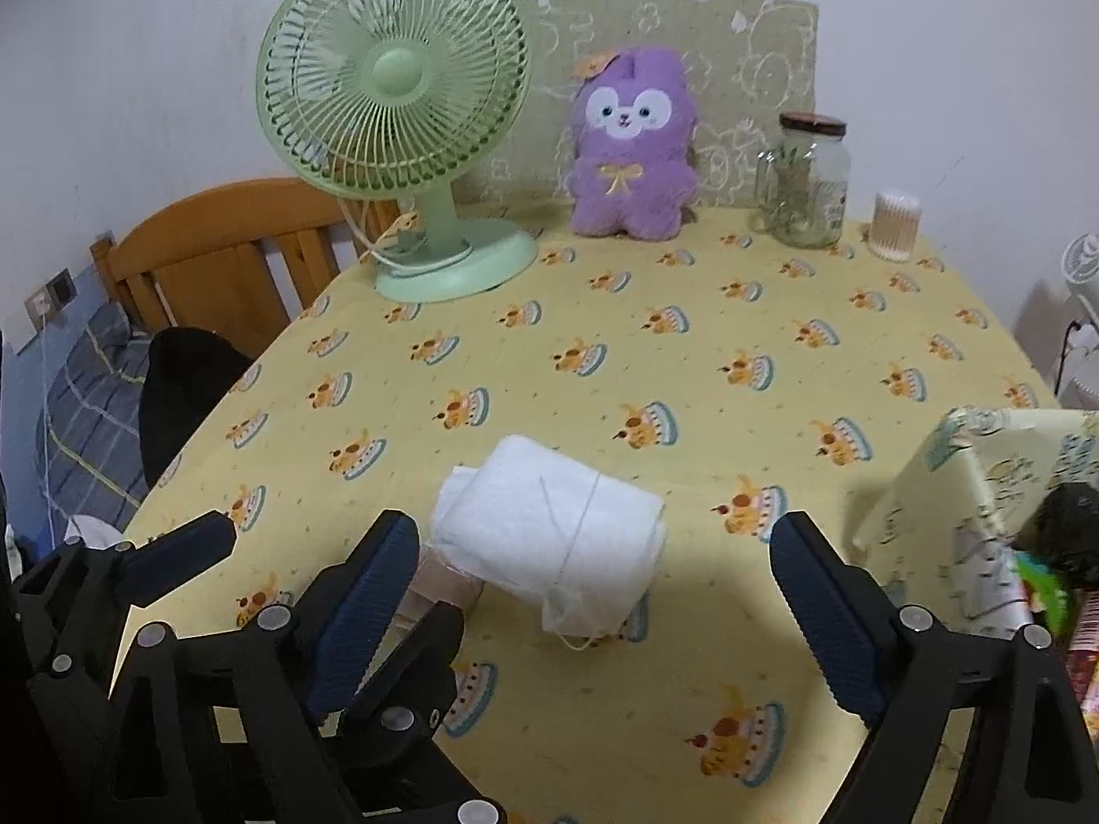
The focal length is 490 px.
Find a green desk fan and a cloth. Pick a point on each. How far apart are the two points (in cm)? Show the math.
Green desk fan: at (393, 67), depth ≈ 25.6 cm
Cloth: at (567, 537), depth ≈ 19.2 cm
Difference in the image plane ≈ 30.6 cm
Depth difference = 25.6 - 19.2 = 6.4 cm
Straight-line distance = √(difference in the image plane² + depth difference²) = √(30.6² + 6.4²) = 31.3 cm
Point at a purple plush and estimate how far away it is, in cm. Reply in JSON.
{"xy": [633, 116], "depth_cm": 43.8}
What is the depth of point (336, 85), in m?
0.26
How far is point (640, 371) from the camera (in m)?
0.32
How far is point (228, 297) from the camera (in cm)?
71.6
